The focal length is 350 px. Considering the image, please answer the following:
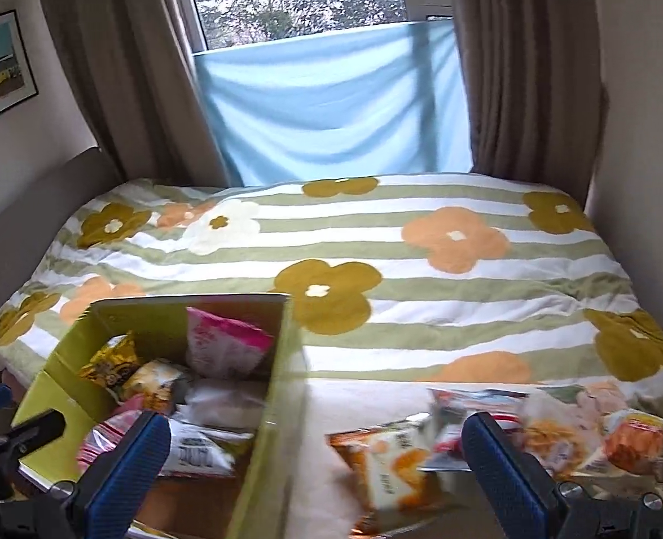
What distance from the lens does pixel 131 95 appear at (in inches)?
46.00

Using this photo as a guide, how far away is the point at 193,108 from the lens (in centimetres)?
122.0

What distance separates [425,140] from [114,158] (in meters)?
1.39

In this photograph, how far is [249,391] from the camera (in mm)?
334

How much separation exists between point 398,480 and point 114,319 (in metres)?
0.38

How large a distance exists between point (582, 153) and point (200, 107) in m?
1.53

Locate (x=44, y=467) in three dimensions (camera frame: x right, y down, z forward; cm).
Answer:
(-30.5, 19.7, 22.2)

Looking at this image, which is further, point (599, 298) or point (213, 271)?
point (213, 271)

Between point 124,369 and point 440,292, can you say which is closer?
point 124,369

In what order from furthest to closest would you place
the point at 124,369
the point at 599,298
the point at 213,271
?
the point at 213,271, the point at 599,298, the point at 124,369

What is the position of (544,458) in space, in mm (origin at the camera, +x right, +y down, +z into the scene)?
(208, 171, 246)

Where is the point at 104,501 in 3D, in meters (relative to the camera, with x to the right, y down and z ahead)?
(-0.058, 0.057, 0.059)

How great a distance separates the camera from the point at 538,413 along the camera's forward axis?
0.31 m

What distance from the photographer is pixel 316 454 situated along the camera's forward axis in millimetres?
322

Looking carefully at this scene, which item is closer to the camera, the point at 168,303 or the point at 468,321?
the point at 168,303

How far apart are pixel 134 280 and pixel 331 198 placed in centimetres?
67.1

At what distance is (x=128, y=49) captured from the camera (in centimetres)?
105.6

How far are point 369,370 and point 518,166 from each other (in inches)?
42.20

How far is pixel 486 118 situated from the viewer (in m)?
1.09

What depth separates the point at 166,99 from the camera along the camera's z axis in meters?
1.18

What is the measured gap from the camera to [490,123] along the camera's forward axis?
1096 millimetres

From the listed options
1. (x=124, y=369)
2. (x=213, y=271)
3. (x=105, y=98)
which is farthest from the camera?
(x=105, y=98)

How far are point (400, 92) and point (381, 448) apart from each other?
1.34 meters
